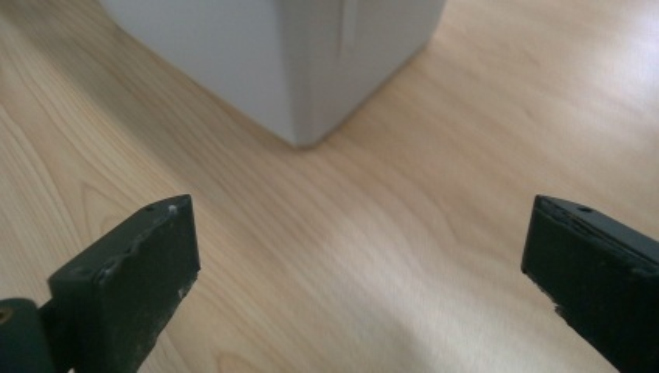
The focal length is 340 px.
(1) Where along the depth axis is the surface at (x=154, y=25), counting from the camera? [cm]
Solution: 21.3 centimetres
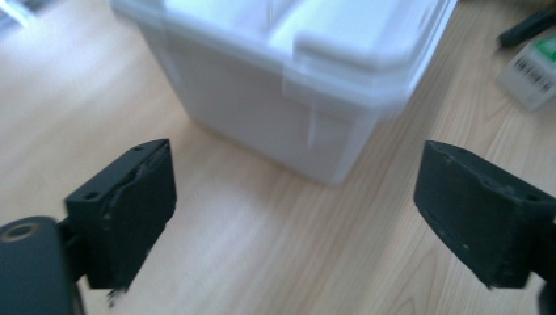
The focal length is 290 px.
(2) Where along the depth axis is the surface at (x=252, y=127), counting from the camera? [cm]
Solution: 22.3 centimetres
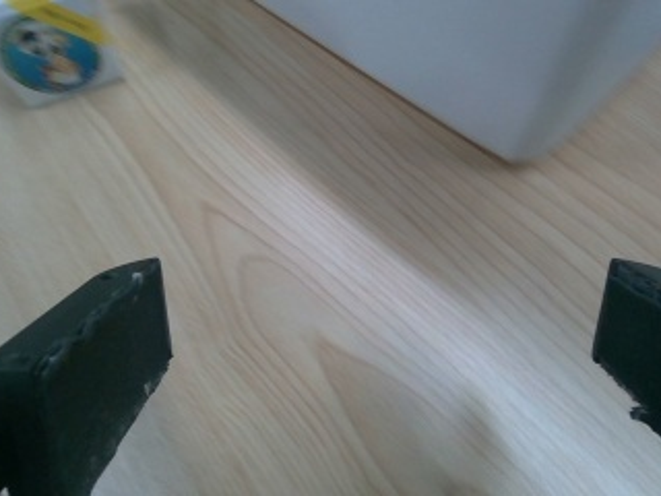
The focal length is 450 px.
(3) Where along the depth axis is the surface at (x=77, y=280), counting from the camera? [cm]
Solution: 16.9 centimetres
